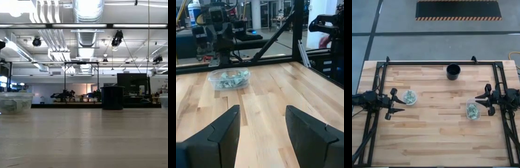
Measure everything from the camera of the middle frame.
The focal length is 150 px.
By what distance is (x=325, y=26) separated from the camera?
840mm

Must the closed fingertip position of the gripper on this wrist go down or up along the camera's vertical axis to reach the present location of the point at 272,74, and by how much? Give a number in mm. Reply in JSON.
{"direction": "up", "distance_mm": 57}

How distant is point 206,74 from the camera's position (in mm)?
642

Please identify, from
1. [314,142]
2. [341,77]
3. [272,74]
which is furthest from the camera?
[341,77]

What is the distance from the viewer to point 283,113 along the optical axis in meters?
0.39

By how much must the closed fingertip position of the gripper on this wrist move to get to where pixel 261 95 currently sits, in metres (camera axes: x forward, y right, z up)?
(0.363, 0.002, -0.015)

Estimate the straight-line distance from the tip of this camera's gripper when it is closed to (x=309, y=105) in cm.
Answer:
33.3

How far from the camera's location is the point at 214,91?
0.51m

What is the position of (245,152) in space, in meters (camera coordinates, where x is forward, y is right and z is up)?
(0.284, -0.027, -0.130)

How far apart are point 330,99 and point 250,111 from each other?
22.4 cm

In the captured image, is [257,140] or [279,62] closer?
[257,140]

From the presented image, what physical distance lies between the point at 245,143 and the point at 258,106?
0.429 feet

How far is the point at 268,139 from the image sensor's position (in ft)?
1.01

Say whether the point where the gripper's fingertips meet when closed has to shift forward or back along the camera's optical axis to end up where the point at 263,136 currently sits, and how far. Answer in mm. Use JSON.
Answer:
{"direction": "forward", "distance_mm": 207}

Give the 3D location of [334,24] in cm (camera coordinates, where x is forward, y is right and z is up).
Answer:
(79.7, 37.9, 30.7)

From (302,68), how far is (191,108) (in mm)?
472

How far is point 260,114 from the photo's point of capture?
38.6 centimetres

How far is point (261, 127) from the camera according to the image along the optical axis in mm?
344

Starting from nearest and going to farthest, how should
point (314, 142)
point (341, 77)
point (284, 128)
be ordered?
point (314, 142) → point (284, 128) → point (341, 77)

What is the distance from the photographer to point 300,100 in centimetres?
43.4

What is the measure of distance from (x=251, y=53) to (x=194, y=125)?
2.710 ft

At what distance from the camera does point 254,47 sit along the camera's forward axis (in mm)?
1108

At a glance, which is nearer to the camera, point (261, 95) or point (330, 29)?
point (261, 95)

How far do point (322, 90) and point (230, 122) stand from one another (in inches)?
17.89

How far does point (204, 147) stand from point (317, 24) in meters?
0.99

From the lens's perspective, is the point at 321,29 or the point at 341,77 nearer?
the point at 321,29

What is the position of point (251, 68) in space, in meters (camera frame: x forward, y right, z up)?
(0.700, -0.041, 0.070)
